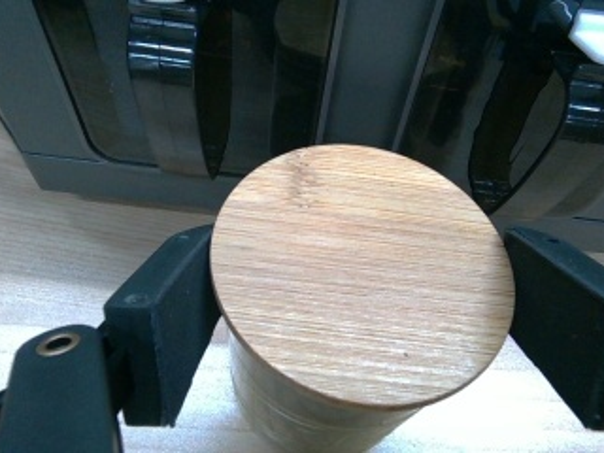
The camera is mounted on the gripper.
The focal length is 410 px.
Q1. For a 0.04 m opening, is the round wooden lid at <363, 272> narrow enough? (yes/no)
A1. no

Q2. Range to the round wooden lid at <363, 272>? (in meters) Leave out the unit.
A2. 0.075

